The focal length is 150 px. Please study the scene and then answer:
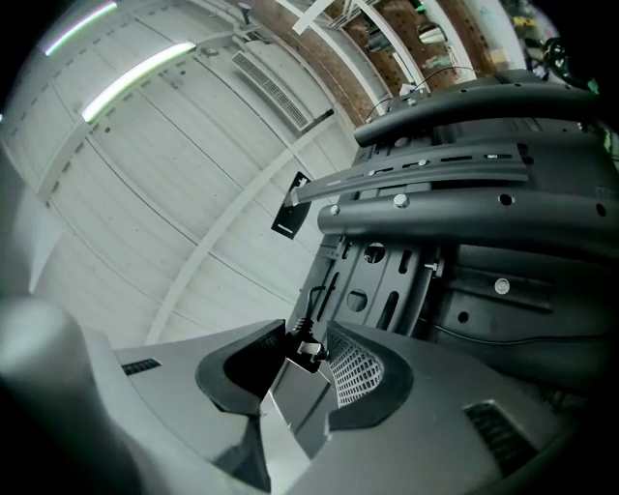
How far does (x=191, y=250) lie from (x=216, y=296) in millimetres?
537

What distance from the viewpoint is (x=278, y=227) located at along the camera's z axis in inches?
21.48

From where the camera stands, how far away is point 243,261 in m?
1.523

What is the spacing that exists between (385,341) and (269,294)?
182.6 centimetres

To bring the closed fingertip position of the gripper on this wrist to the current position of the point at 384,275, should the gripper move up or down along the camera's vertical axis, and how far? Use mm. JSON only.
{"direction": "up", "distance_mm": 22}

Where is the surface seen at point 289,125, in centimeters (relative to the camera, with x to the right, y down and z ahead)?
(-22.5, -162.2, 156.1)

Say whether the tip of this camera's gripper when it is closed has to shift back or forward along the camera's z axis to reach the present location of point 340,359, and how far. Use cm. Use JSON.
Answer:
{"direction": "back", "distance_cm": 2.5}

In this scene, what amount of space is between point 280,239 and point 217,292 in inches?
36.46

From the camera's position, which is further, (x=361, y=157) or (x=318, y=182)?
(x=361, y=157)

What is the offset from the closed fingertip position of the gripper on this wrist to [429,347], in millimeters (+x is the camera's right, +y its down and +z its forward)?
(69, -4, -54)

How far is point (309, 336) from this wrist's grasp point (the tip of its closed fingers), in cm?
1.9

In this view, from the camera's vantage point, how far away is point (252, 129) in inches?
52.87

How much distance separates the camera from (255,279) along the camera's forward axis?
1.628 meters

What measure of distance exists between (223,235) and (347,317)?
59.54 inches

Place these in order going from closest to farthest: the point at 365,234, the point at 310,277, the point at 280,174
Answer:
the point at 365,234 < the point at 310,277 < the point at 280,174

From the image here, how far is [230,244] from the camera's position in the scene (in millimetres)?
1426

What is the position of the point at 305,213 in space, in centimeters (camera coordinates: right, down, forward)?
(-0.8, -15.5, 60.7)

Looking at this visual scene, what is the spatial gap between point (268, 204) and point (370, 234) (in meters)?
1.594

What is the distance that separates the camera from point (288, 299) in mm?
1910

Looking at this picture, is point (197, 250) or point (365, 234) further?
point (197, 250)

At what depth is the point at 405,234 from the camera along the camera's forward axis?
135 mm

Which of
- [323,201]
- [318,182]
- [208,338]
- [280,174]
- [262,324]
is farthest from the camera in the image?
[323,201]

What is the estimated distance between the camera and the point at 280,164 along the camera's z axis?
143.3 centimetres

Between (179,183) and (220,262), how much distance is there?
89.0cm

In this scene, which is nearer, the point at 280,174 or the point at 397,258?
the point at 397,258

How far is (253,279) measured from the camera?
1.618m

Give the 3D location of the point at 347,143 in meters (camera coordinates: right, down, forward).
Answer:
(0.690, -1.811, 2.127)
